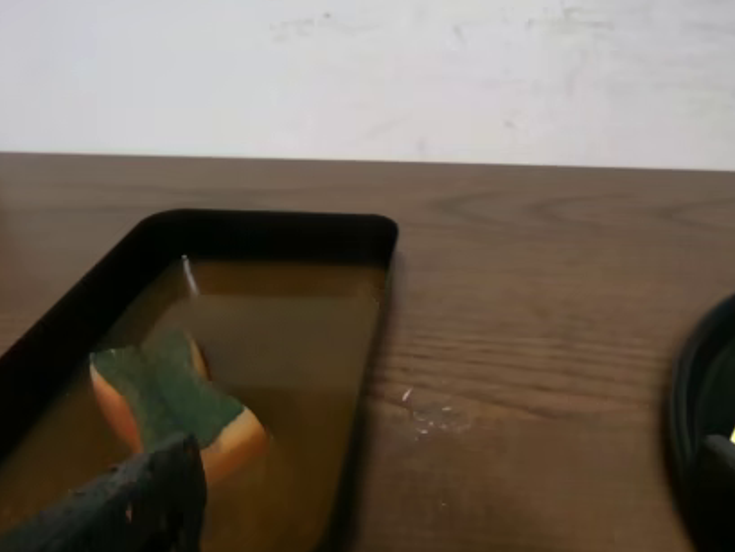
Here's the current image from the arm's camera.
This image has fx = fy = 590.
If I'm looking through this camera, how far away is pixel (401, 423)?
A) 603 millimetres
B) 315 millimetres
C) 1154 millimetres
B

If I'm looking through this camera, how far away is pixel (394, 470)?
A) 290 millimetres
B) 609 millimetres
A

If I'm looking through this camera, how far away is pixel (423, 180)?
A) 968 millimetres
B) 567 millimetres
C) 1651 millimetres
B

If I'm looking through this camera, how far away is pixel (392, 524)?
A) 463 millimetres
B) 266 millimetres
B

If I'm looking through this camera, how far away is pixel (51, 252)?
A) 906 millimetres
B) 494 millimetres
B

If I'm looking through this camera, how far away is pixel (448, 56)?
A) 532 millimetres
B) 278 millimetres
A

